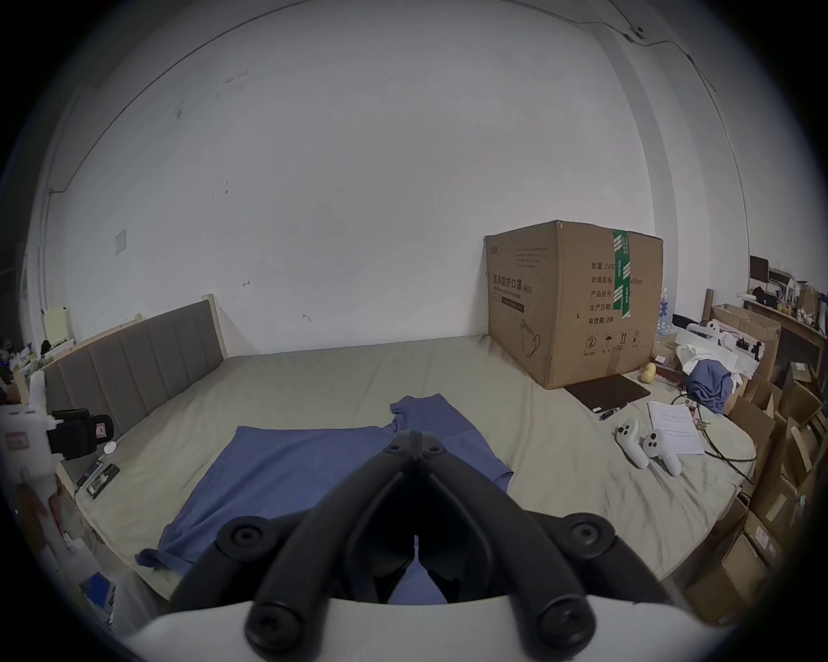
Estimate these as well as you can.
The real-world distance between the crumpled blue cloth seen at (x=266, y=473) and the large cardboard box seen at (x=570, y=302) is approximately 86.2 cm.
